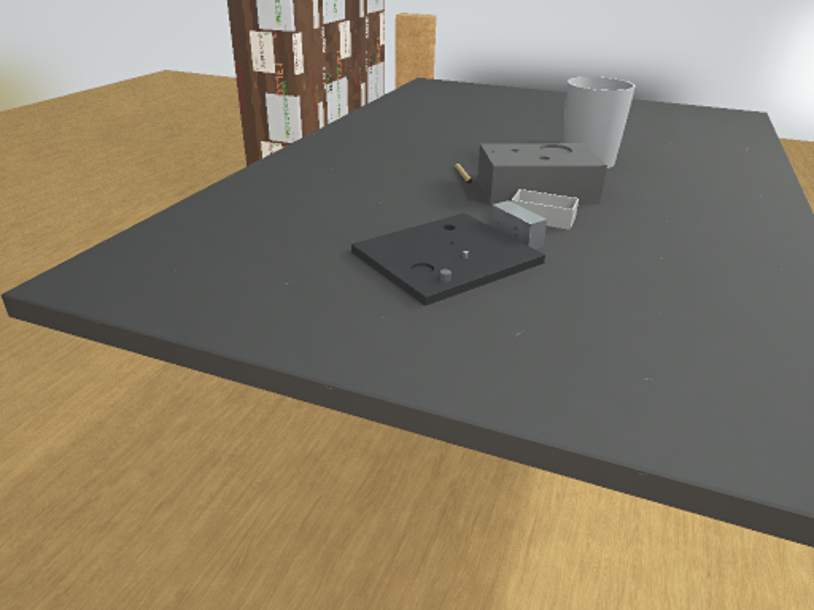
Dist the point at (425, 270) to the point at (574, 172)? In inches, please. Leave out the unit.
12
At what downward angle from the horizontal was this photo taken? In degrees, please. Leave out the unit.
31
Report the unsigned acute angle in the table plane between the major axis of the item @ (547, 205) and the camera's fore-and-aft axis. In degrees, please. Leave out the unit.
68
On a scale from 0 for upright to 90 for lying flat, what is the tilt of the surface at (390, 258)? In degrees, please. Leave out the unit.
89
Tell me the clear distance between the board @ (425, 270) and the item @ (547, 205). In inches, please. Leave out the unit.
2
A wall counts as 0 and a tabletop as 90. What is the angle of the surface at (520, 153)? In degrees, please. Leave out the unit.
90
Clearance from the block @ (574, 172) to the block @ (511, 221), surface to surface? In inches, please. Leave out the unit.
3
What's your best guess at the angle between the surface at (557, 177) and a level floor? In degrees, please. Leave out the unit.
90
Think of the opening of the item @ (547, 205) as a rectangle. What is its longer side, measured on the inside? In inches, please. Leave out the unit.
3
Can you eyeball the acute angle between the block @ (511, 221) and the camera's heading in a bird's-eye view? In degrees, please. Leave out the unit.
34
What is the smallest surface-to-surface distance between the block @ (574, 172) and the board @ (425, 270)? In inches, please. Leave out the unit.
3
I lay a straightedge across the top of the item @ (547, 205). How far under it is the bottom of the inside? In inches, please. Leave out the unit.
1
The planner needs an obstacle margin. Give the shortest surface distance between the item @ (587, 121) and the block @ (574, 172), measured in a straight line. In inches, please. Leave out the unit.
2
